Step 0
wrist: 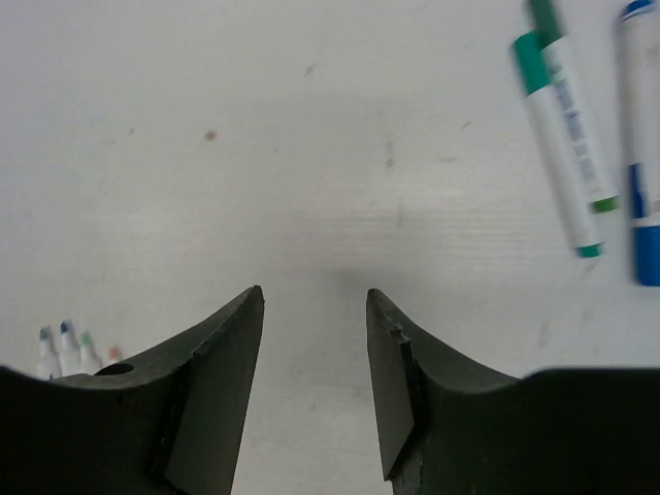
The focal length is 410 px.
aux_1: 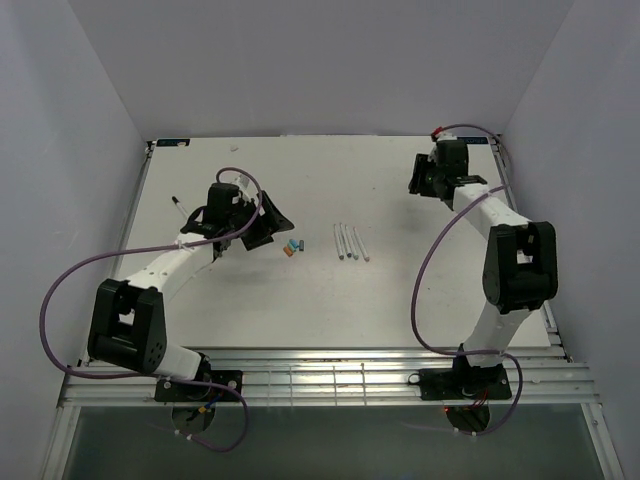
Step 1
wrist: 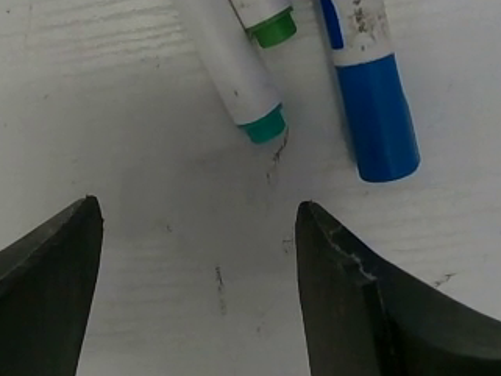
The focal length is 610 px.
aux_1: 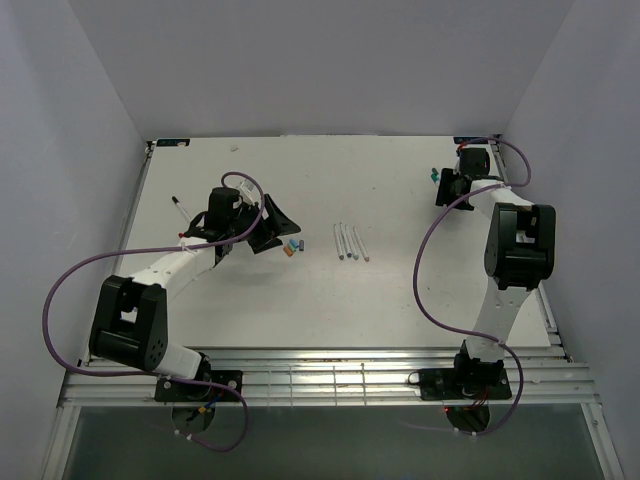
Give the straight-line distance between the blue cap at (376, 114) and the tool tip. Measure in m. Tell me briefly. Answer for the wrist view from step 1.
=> approx 0.051 metres
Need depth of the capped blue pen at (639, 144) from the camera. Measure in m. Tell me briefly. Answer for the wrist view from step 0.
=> About 0.208 metres from the camera.
